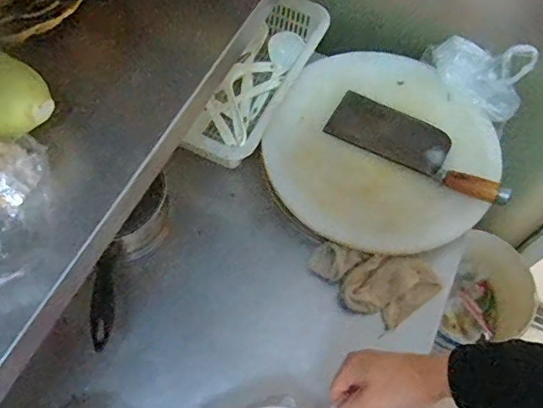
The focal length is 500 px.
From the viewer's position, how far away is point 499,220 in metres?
1.215

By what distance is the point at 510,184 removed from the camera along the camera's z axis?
111.9cm

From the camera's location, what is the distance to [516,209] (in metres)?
1.164

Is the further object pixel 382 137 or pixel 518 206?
pixel 518 206

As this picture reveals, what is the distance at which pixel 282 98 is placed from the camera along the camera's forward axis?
31.19 inches

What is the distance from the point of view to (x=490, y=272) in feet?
4.352

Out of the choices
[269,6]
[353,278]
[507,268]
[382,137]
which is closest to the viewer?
[353,278]

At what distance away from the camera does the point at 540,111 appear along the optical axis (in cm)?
94.6

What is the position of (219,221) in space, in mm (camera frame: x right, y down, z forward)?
(-85, 29, 820)

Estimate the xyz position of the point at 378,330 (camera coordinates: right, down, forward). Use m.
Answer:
(0.155, 0.183, 0.724)

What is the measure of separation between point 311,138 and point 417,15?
1.127ft

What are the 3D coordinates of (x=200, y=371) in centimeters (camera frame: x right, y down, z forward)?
(-10.0, 23.4, 70.2)

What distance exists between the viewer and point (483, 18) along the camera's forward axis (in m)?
0.855

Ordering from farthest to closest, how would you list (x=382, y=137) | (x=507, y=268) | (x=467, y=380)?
(x=507, y=268), (x=382, y=137), (x=467, y=380)

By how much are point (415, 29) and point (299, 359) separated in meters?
0.637

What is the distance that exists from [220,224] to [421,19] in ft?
1.735

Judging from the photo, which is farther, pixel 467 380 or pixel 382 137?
pixel 382 137

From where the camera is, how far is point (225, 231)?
2.659 feet

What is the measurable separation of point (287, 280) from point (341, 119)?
0.275 metres

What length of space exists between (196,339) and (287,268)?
17.2 centimetres

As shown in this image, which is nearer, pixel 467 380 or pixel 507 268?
pixel 467 380

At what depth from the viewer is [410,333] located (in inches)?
28.77

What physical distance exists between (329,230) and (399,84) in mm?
302
